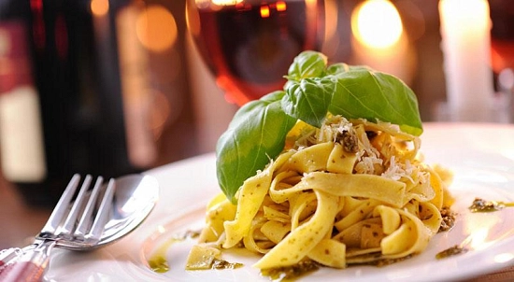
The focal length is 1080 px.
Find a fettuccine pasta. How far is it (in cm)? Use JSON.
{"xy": [335, 200], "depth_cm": 43.3}
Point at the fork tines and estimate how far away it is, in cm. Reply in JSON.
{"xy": [80, 211], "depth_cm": 47.7}
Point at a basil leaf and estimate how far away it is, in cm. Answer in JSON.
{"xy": [251, 141], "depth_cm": 44.8}
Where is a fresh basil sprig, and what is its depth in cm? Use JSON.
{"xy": [311, 109], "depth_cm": 42.7}
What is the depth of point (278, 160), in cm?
45.3
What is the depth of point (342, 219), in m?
0.436
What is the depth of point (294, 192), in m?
0.448
